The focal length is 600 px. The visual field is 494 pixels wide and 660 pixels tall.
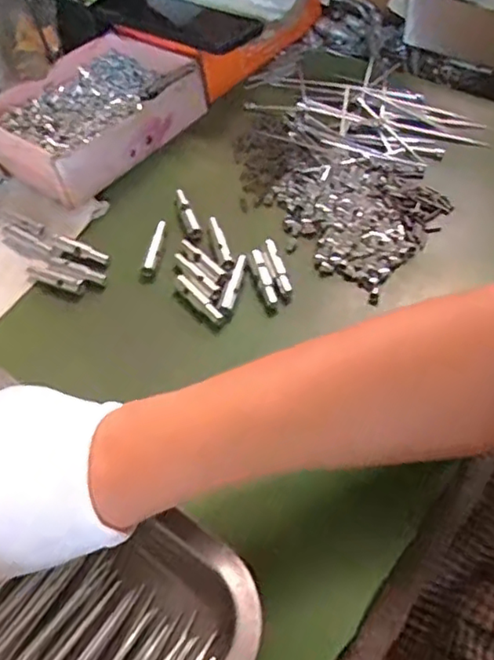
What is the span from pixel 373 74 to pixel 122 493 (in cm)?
47.8

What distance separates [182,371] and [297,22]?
0.403 metres

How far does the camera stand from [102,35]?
0.593 m

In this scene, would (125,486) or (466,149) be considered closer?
(125,486)

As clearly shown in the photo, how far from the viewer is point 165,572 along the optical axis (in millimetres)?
344

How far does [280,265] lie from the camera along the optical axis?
1.475 ft

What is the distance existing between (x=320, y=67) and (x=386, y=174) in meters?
0.173

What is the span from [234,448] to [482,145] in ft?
1.216

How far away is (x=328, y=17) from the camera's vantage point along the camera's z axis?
2.074ft

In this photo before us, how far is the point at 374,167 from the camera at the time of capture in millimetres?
509

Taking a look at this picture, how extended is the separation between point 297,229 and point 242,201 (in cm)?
5.7

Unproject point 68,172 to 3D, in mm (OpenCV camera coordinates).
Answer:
(-146, -129, 477)

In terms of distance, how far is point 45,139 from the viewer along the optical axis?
1.763 feet

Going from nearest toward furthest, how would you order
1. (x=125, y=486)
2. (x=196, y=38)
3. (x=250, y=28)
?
(x=125, y=486) → (x=250, y=28) → (x=196, y=38)

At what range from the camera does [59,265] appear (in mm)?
471

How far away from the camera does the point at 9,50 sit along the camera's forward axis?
0.553 meters

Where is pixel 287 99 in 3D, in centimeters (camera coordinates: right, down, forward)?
(4.0, -22.5, 56.7)

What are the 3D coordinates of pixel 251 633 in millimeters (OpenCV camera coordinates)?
(2, 139, 300)

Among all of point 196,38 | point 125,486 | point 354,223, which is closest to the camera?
point 125,486

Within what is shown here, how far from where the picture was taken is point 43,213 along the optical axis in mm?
510

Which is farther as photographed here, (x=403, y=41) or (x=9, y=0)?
(x=403, y=41)

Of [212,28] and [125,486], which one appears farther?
[212,28]

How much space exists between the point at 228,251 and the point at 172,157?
136mm
